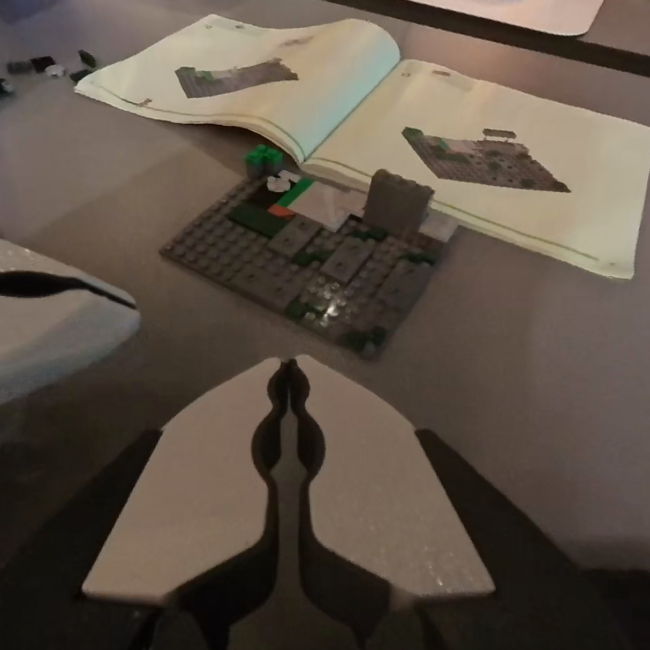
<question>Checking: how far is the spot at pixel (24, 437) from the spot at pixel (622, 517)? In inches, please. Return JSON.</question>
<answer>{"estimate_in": 9.2}</answer>
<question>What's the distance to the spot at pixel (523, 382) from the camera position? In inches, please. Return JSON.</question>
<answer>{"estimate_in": 7.9}</answer>
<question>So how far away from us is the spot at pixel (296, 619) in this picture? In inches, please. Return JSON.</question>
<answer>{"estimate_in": 5.0}</answer>
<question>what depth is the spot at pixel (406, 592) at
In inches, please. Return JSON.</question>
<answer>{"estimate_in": 2.3}</answer>
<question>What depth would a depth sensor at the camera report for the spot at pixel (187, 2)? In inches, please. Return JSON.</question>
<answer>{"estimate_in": 18.1}</answer>
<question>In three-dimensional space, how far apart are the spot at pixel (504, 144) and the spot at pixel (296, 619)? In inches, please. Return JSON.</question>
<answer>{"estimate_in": 12.6}</answer>
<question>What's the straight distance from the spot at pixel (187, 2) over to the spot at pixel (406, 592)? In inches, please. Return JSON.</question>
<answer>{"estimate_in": 21.6}</answer>
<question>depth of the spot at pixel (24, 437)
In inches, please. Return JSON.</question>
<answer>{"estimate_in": 6.2}</answer>
